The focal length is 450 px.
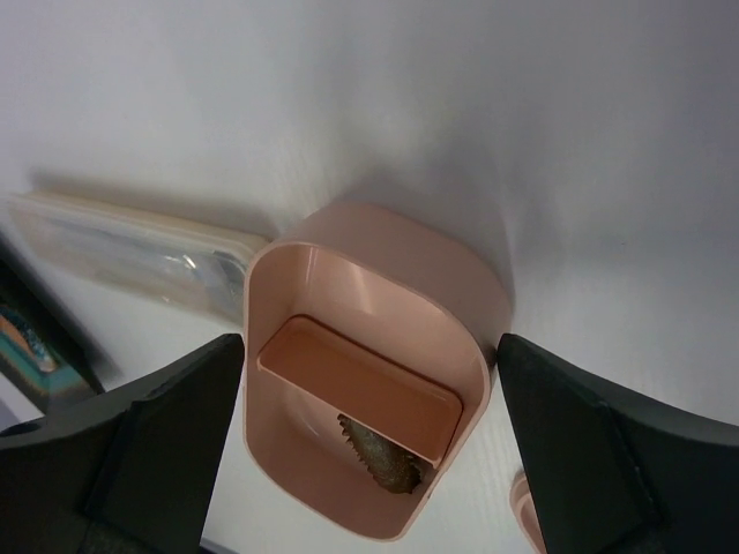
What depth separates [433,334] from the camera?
0.194m

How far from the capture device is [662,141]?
0.127 metres

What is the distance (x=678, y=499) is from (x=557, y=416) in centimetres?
4.0

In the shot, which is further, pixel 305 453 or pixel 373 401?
pixel 305 453

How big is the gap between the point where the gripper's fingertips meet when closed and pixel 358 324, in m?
0.061

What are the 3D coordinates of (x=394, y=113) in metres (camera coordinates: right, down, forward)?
(0.007, -0.059, 0.159)

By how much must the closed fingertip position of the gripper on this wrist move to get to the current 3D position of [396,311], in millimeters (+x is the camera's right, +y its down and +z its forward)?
(11, -7, 47)

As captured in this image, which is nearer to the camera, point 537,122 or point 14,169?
point 537,122

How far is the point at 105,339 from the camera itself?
0.375 metres

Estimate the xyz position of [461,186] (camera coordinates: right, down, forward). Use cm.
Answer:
(3.1, -3.4, 16.2)

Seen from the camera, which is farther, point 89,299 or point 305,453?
point 89,299

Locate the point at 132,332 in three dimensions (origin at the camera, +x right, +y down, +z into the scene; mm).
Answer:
(-186, 39, 346)

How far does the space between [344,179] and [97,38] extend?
0.133 meters

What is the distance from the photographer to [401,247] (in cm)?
15.7

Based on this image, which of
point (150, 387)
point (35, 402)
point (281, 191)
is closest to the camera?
point (150, 387)

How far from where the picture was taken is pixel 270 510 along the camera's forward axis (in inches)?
16.24

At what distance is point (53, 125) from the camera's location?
0.820 feet

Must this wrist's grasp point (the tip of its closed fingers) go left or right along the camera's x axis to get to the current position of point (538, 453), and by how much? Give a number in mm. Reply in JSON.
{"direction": "right", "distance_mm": 43}

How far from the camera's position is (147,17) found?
18.4 centimetres

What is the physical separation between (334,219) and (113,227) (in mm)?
157

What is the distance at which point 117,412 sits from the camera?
8.2 cm

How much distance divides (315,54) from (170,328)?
0.745 feet

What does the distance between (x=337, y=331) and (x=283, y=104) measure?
0.342 feet

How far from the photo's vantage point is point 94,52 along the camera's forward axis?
206 millimetres

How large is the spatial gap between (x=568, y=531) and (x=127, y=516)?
89 millimetres

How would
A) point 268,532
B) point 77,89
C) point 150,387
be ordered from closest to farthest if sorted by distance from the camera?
point 150,387
point 77,89
point 268,532

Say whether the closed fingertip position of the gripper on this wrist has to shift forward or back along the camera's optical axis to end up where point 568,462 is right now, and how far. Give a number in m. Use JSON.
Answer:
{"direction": "back", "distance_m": 0.053}
